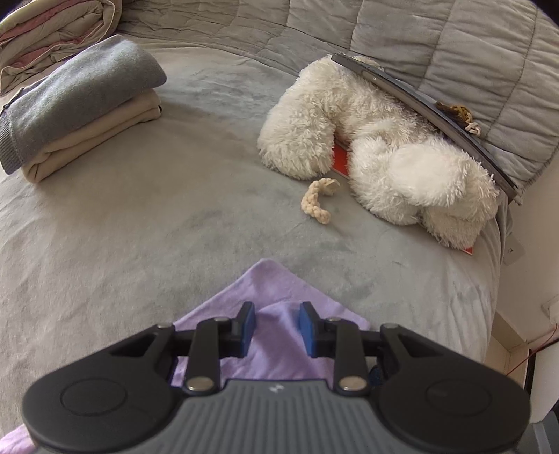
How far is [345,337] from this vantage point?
0.282 feet

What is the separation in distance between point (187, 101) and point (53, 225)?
23.4 centimetres

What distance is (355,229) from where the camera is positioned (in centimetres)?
22.6

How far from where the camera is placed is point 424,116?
206 millimetres

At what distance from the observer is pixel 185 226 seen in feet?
0.645

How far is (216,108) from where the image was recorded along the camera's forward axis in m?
0.298

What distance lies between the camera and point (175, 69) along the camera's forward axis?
13.72 inches

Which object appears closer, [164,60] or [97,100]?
[97,100]

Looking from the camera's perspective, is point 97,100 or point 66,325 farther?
point 97,100

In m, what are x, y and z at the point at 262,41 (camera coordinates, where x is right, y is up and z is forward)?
(-0.024, 0.383, 0.379)

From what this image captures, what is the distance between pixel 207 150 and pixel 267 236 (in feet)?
0.397

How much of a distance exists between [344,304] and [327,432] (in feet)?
0.469

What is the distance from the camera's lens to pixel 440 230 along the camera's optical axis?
0.753 feet

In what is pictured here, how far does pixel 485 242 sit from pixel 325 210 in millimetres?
244

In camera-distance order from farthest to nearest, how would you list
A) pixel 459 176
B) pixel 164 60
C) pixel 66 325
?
1. pixel 164 60
2. pixel 459 176
3. pixel 66 325

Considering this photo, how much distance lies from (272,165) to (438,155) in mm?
160

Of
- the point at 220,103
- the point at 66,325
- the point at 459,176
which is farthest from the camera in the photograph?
the point at 220,103

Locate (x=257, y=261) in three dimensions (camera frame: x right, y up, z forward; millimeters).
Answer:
(-13, -11, 190)

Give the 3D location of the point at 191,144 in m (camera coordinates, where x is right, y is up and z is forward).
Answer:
(-0.089, 0.108, 0.253)

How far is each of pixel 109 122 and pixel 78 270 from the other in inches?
6.69

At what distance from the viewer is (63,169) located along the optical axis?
0.210m

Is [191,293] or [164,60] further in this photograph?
[164,60]

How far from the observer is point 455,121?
10.90 inches
